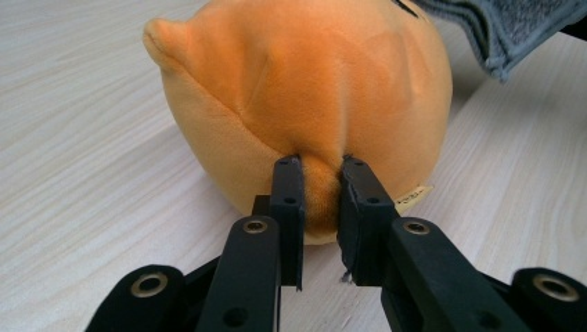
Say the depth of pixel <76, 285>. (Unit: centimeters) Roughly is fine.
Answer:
The camera is 14 centimeters from pixel <76, 285>.
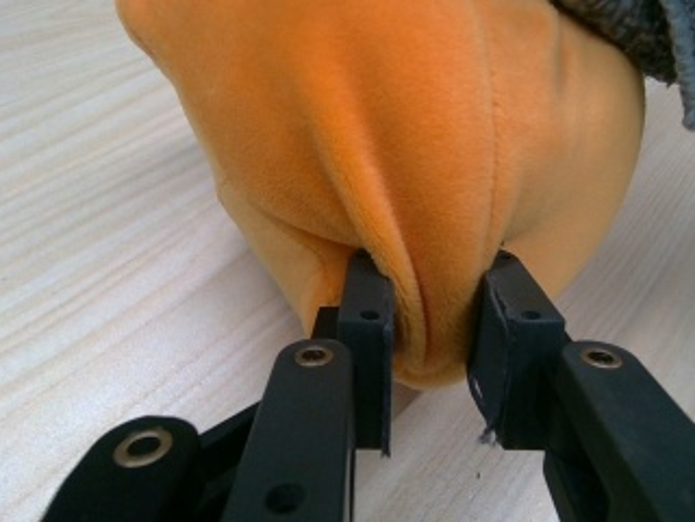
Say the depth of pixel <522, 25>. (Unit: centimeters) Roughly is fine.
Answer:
The camera is 8 centimeters from pixel <522, 25>.
